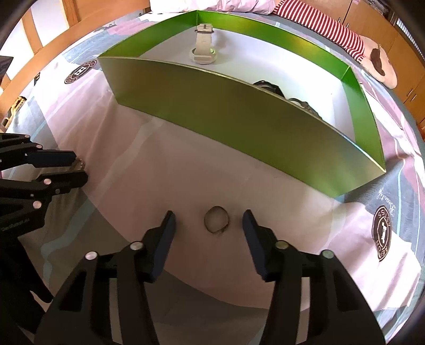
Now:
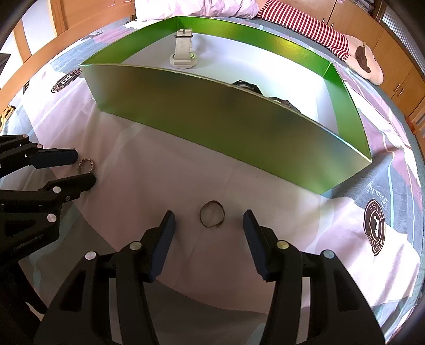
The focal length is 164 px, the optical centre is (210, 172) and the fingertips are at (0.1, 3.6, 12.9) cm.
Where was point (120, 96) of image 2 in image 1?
[138, 90]
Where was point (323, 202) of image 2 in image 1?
[336, 206]
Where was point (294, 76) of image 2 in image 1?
[312, 76]
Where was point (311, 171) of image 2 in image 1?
[325, 175]
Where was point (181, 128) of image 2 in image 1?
[202, 127]
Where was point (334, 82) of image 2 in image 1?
[351, 85]
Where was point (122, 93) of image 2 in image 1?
[142, 88]
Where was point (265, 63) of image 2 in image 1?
[284, 62]
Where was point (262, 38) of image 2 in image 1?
[281, 36]
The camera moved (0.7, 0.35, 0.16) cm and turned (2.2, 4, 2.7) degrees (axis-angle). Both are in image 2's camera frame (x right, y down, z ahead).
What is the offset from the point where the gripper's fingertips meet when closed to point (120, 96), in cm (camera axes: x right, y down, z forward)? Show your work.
Same point in image 1: (138, 90)
Lens distortion: too large to triangulate
Depth by eye ≈ 12.5 cm
Right of the camera ≈ -8.4 cm
Down from the camera ≈ -7.1 cm
From the fingertips = (right, down, depth) - fingertips = (-8.4, -7.1, 12.5) - (0.1, 3.6, 12.9) = (-8.5, -10.7, -0.4) cm
Between the fingers? no
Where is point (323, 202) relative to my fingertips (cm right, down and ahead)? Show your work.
Same point in image 1: (336, 206)
Lens distortion: too large to triangulate
Depth by eye ≈ 13.5 cm
Right of the camera ≈ 11.5 cm
Down from the camera ≈ 3.0 cm
From the fingertips = (right, down, depth) - fingertips = (11.5, 3.0, 13.5) - (0.1, 3.6, 12.9) = (11.4, -0.6, 0.6) cm
Between the fingers? no
